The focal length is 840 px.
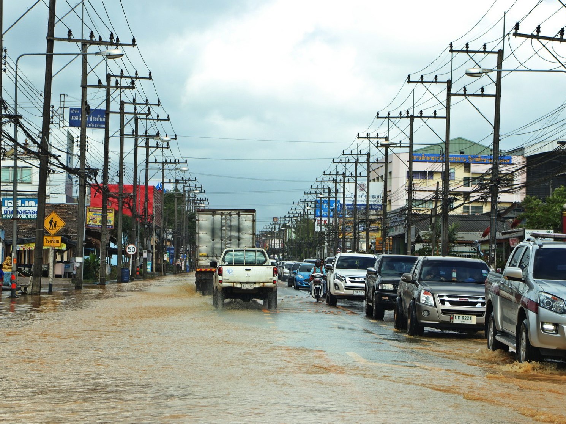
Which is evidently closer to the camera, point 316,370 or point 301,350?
point 316,370

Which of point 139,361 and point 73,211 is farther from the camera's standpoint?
point 73,211

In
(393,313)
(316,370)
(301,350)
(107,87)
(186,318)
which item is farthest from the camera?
(107,87)

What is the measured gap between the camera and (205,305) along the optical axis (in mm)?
28353

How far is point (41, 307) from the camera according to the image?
26.3 m

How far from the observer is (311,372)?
1103 cm

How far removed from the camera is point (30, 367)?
11.5 m

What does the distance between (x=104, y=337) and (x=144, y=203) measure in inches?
2050

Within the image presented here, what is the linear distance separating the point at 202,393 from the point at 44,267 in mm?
52991

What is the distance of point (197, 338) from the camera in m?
15.9

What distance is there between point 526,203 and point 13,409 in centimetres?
4722

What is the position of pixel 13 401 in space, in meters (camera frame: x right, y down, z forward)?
(-2.76, 1.94, 8.67)

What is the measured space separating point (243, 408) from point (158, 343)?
23.6ft

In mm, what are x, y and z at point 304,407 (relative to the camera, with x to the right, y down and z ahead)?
(213, 1931, 8224)

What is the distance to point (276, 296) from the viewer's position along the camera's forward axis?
26.0m

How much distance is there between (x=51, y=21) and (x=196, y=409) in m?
27.4

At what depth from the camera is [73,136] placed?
240 ft

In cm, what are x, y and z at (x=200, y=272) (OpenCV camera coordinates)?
(-361, 267, 3680)

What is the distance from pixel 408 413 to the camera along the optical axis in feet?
26.2

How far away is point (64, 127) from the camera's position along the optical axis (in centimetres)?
6592

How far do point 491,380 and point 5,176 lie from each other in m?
66.3

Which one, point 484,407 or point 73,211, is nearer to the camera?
point 484,407

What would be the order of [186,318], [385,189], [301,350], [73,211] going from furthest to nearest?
[73,211], [385,189], [186,318], [301,350]
